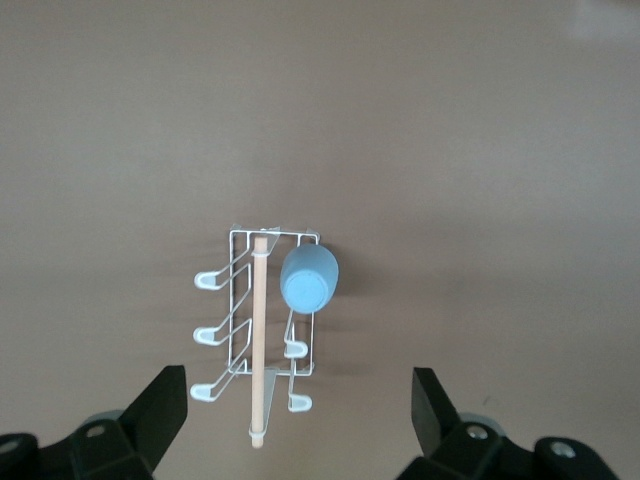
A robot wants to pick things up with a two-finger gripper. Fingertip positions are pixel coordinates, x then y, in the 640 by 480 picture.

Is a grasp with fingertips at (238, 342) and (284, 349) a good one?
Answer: Yes

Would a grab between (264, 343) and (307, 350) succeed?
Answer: No

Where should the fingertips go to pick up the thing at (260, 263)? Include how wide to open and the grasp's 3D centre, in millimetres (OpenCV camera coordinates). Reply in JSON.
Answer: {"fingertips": [[247, 338], [275, 339]], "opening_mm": 33, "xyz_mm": [-74, 114, 469]}

